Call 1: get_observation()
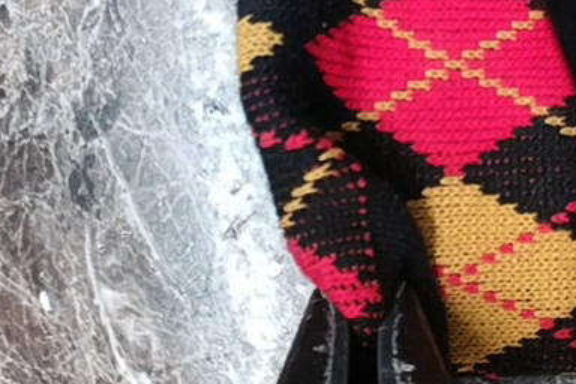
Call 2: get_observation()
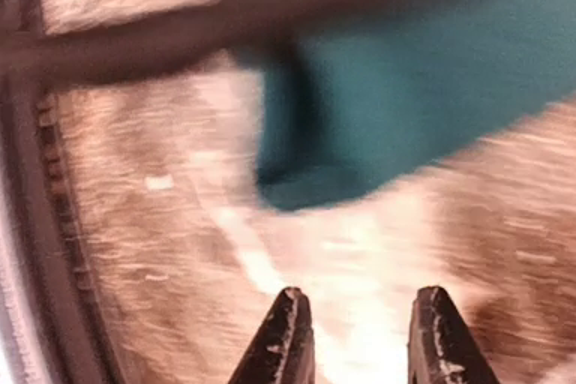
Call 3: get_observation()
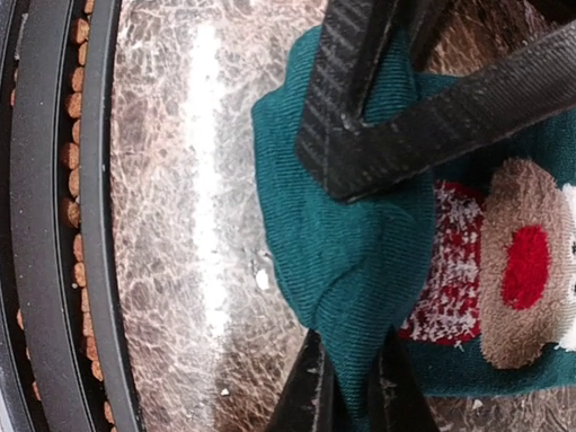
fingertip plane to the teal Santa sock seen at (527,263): 1.9 cm.
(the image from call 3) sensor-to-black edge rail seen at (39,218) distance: 9.0 cm.
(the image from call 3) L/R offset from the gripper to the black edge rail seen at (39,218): Left by 9.3 cm.
